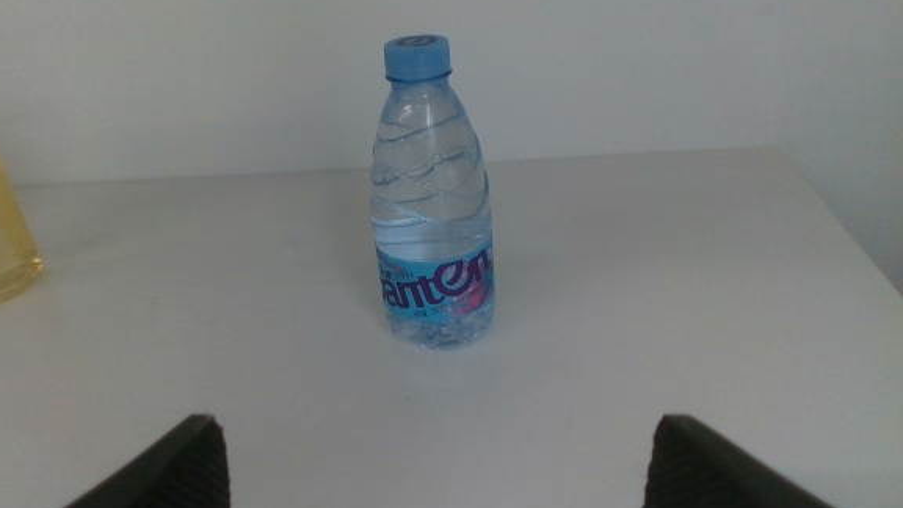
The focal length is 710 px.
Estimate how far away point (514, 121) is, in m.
0.615
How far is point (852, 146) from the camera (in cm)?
59.1
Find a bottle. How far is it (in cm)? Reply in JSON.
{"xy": [430, 207], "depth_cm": 35.6}
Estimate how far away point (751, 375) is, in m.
0.364
